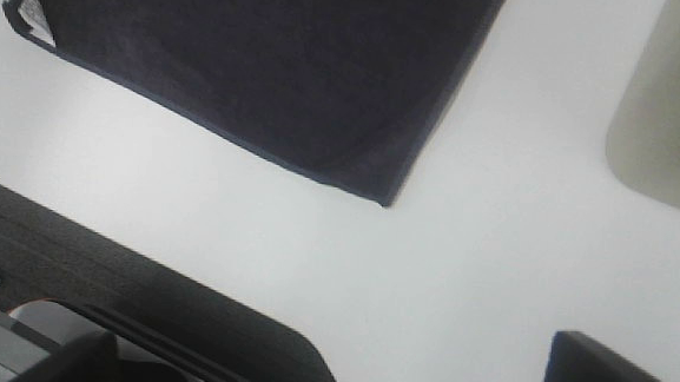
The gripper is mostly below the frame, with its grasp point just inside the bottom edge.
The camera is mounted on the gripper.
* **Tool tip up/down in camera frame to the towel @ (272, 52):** up
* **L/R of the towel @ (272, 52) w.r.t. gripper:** left
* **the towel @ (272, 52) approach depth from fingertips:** 0.328 meters
